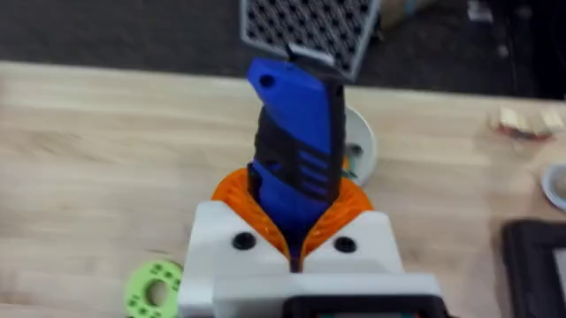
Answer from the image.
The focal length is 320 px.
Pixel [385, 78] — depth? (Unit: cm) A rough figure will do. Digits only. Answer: 169
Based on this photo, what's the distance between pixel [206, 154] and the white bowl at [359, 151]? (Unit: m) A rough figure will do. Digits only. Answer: 0.26
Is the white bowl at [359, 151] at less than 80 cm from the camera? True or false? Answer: True
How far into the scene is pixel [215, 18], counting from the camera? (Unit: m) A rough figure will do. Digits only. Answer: 1.86
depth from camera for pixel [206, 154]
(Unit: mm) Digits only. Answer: 567
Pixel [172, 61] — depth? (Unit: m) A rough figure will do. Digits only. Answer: 1.75
